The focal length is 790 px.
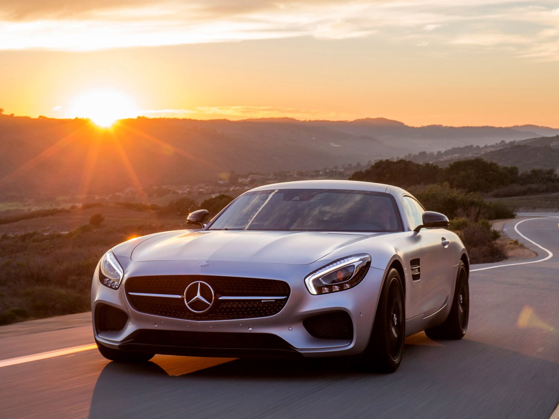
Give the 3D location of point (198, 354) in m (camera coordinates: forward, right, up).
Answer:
(5.42, -0.55, -1.00)

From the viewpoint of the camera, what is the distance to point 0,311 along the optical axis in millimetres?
11135

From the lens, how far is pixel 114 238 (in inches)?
2174

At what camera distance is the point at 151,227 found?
69652mm

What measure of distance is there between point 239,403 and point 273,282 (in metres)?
0.91

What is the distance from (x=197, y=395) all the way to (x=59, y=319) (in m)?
5.75

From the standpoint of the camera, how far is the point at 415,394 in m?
5.30

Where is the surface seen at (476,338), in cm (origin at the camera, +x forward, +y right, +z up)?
(827, 210, -137)

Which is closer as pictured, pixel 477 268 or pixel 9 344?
pixel 9 344

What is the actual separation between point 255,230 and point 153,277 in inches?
53.8

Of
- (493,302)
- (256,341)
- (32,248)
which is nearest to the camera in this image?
(256,341)

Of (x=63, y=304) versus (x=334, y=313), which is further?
(x=63, y=304)

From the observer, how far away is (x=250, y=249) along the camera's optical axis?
5.71 metres

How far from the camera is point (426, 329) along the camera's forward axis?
8.08m

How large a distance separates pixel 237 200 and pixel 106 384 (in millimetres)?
2554

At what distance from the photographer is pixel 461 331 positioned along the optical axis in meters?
8.10

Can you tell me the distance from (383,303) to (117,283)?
1.92 m

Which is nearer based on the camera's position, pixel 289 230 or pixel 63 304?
pixel 289 230

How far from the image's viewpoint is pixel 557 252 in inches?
1552

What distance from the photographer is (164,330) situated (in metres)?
5.42

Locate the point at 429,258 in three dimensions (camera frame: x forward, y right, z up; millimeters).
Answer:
(7066, 1354, -445)

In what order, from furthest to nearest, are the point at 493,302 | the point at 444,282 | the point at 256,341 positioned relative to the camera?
the point at 493,302 → the point at 444,282 → the point at 256,341

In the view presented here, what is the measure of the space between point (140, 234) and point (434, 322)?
52768mm
